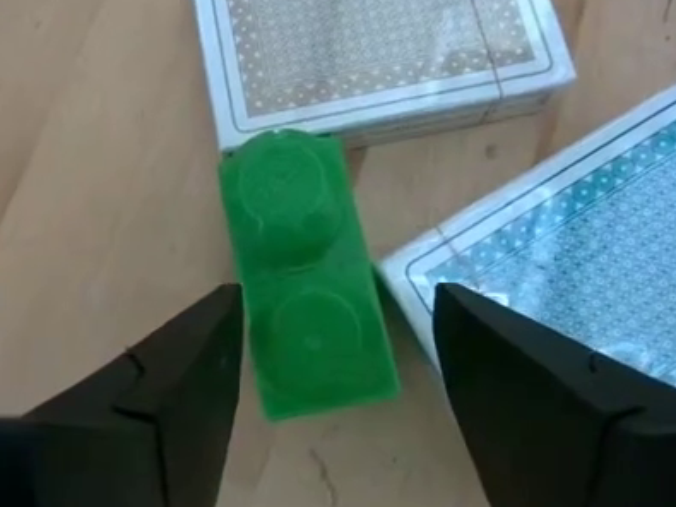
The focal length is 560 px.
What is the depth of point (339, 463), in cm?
13.3
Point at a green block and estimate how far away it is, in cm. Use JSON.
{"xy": [320, 346], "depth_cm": 11.1}
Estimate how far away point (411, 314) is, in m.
0.125
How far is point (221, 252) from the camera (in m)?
0.149
